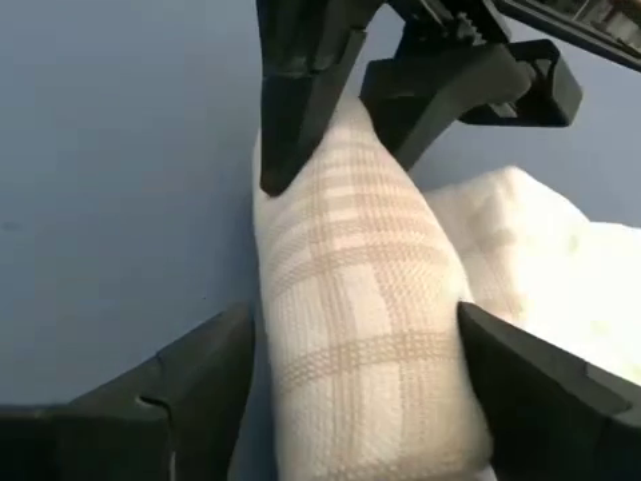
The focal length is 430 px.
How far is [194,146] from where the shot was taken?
0.536 ft

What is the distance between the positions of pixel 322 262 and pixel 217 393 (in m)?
0.04

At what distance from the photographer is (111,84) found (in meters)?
0.17

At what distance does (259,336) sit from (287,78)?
7.9 cm

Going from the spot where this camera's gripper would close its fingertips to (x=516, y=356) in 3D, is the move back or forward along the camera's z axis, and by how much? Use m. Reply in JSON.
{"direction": "back", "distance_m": 0.032}

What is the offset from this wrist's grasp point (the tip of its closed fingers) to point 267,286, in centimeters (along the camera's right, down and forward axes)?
(-2.2, -0.7, 0.2)

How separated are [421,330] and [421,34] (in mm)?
139

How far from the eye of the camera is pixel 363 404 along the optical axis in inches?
3.26

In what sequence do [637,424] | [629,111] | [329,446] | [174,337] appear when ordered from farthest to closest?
1. [629,111]
2. [174,337]
3. [329,446]
4. [637,424]

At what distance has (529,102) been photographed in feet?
0.65

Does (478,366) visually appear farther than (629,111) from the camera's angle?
No

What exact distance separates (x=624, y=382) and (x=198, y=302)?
10.1 cm

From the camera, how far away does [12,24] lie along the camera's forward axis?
6.58 inches

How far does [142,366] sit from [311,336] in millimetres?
37

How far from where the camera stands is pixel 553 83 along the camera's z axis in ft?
0.62

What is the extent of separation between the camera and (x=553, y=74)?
0.19 metres

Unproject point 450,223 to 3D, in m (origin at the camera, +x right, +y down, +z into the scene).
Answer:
(0.054, -0.007, 0.180)

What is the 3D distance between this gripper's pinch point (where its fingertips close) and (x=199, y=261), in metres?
0.05

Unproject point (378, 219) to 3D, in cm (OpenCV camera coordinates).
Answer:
(1.4, -0.5, 10.8)

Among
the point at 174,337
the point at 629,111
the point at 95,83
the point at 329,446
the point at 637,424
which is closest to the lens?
the point at 637,424

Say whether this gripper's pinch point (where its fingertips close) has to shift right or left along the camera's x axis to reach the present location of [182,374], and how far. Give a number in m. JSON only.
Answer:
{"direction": "left", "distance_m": 0.030}

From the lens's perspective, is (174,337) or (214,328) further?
(174,337)

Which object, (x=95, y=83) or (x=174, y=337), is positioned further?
(x=95, y=83)

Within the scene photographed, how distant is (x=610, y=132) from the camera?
344 millimetres

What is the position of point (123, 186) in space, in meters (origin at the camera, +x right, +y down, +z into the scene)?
(-0.064, -0.018, 0.140)

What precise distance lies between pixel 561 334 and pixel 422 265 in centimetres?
9.0

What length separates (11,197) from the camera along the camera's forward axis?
0.12m
